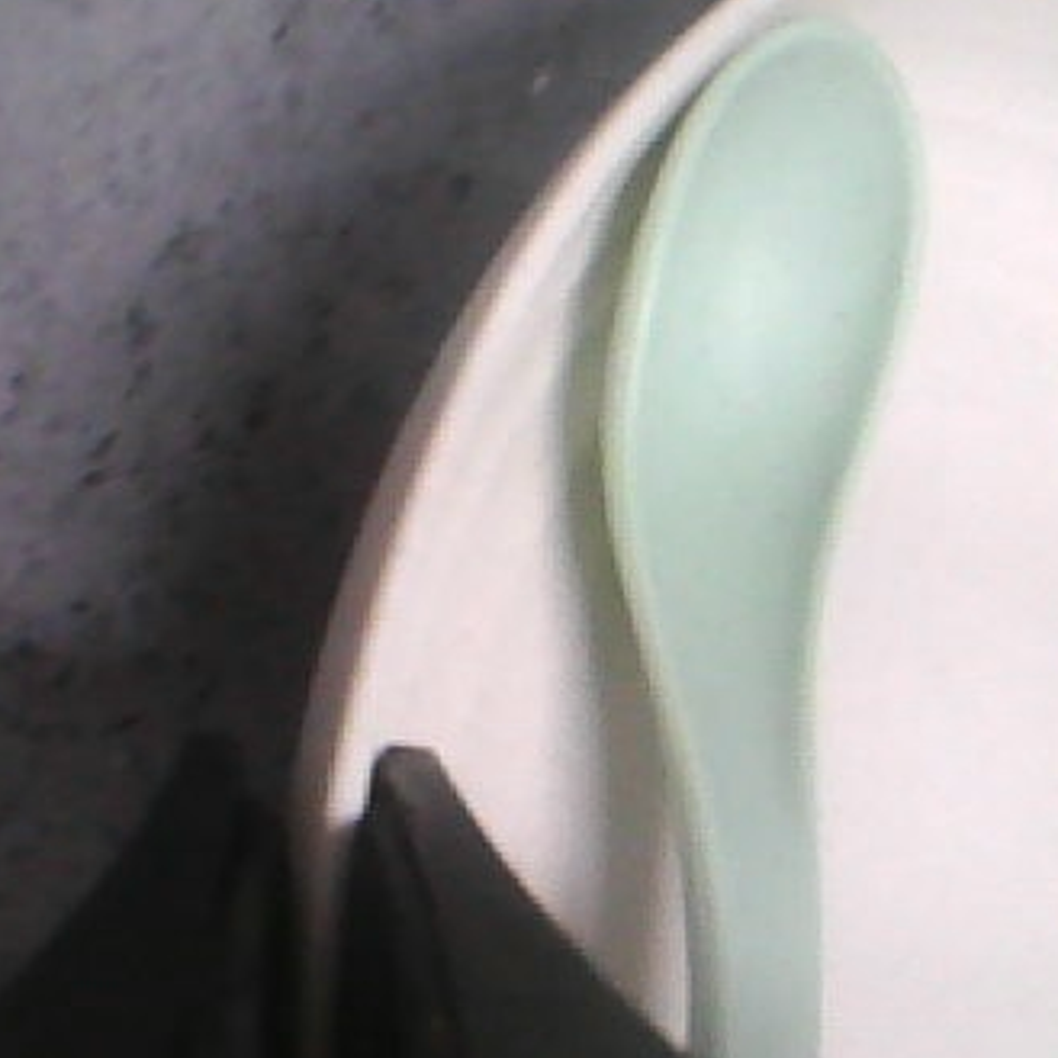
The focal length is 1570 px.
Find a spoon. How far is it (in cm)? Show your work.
Location: (773, 246)
Edges: (689, 936), (794, 22)
Span in pixels = √((794 − 689)² + (936 − 22)²) = 920 px
Physical span ≈ 9.9 cm
Distance from the camera = focal length × physical span / span in pixels = 1570 × 9.9 / 920 = 16.9 cm
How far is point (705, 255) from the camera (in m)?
0.169
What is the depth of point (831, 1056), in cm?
18.3
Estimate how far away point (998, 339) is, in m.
0.204
